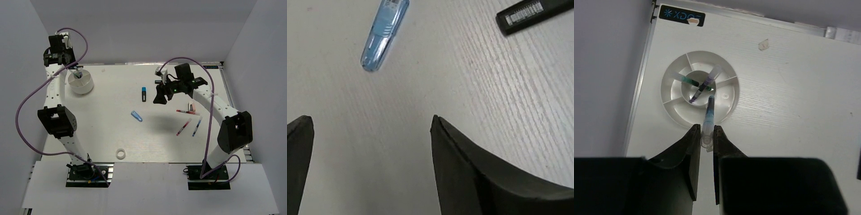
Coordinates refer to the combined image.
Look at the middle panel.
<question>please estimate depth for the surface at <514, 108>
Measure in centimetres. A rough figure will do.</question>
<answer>32 centimetres.</answer>
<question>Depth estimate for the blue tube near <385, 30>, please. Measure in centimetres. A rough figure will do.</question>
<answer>32 centimetres.</answer>
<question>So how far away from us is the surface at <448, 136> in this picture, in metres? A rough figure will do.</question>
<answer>0.12 metres.</answer>
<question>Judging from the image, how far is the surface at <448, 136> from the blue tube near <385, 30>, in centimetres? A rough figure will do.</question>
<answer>23 centimetres.</answer>
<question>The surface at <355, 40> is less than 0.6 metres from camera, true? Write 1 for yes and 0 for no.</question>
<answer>1</answer>
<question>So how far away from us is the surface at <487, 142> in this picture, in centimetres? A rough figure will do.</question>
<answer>32 centimetres.</answer>
